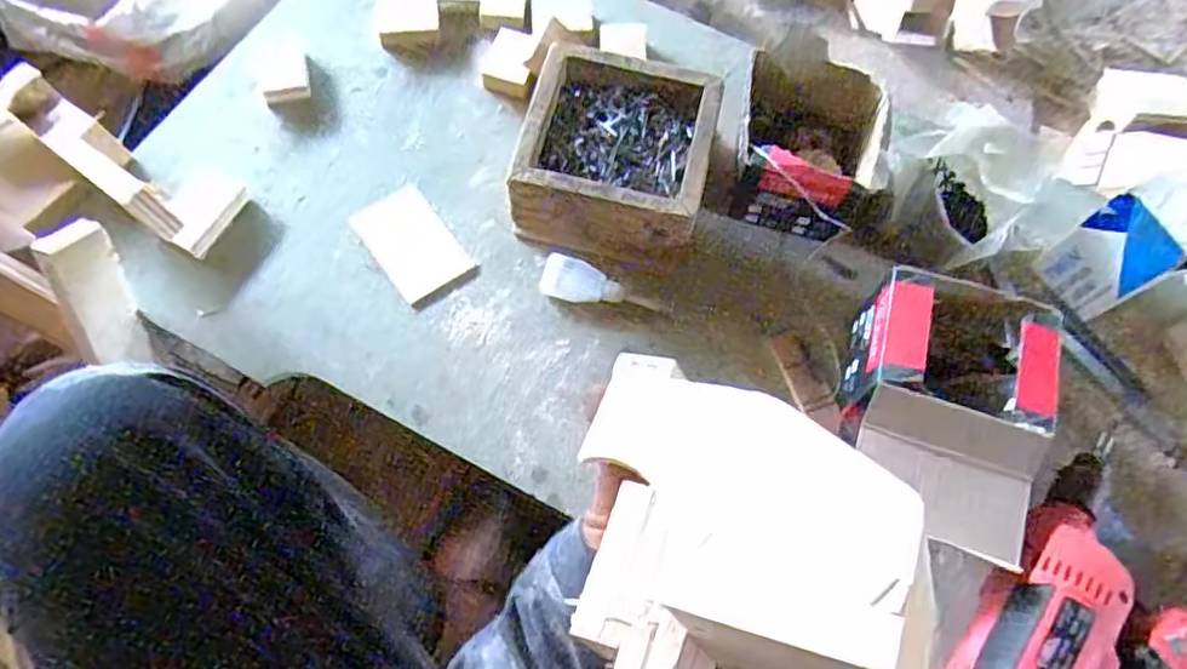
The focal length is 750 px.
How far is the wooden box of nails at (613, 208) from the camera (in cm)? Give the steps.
Edge pixels: (635, 57), (588, 254)
True size ≈ 16.2 cm
Size in pixels = √((635 - 588)² + (254 - 57)²) = 203 px
Depth = focal length · true size / size in pixels = 750 · 16.2 / 203 = 59.9 cm
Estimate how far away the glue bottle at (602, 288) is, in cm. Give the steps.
Edge pixels: (541, 272), (663, 309)
True size ≈ 9.9 cm
Size in pixels = √((663 - 541)² + (309 - 272)²) = 127 px
Depth = focal length · true size / size in pixels = 750 · 9.9 / 127 = 58.5 cm
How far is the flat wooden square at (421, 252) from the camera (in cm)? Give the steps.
Edge pixels: (380, 199), (444, 287)
True size ≈ 8.8 cm
Size in pixels = √((444 - 380)² + (287 - 199)²) = 109 px
Depth = focal length · true size / size in pixels = 750 · 8.8 / 109 = 60.6 cm
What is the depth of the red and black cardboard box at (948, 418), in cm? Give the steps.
Edge pixels: (1000, 290), (934, 541)
True size ≈ 17.8 cm
Size in pixels = √((1000 - 934)² + (541 - 290)²) = 260 px
Depth = focal length · true size / size in pixels = 750 · 17.8 / 260 = 51.3 cm
